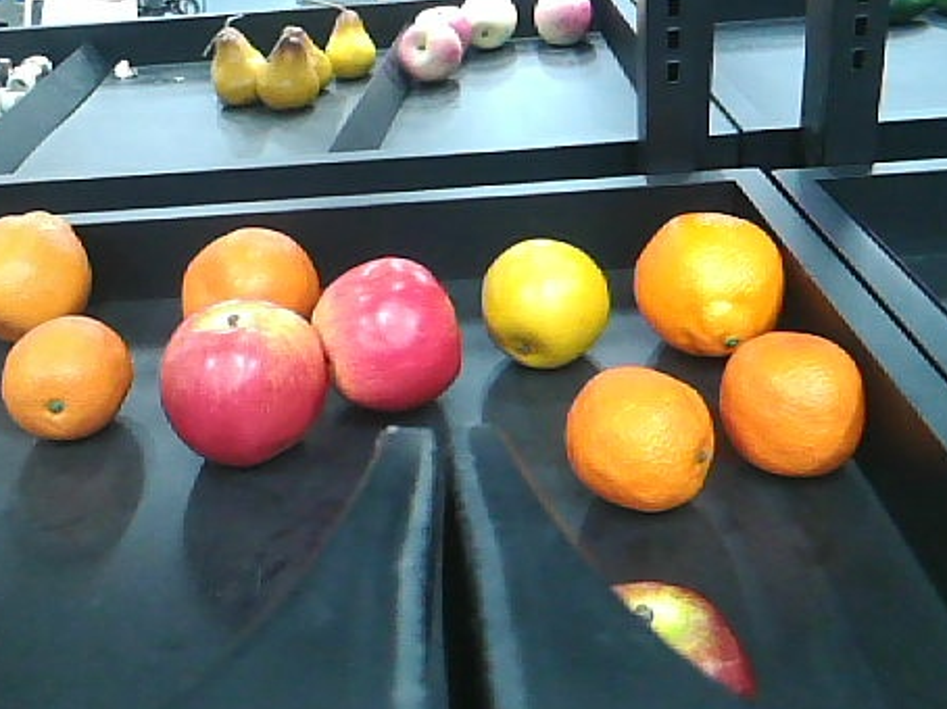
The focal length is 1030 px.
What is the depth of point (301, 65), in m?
1.27
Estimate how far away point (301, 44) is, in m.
1.28
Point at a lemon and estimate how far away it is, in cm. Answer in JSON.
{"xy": [547, 290], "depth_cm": 64.4}
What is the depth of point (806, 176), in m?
0.79
